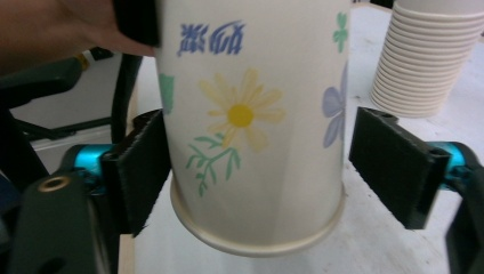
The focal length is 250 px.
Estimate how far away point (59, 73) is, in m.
0.336
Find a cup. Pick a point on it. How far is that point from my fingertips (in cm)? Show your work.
Where the fingertips would meet: pixel (261, 151), depth ≈ 11.2 cm
Cup: pixel (252, 73), depth ≈ 6.9 cm
Forward = object depth - fingertip depth = 6.9 - 11.2 = -4.3 cm
Right of the fingertips ≈ -0.6 cm
Down from the fingertips ≈ -2.4 cm
Total distance = sqrt(forward^2 + right^2 + down^2) = sqrt((-4.3)^2 + (-0.6)^2 + (-2.4)^2) = 5.0 cm
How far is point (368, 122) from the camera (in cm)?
10.0
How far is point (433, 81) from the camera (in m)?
0.232
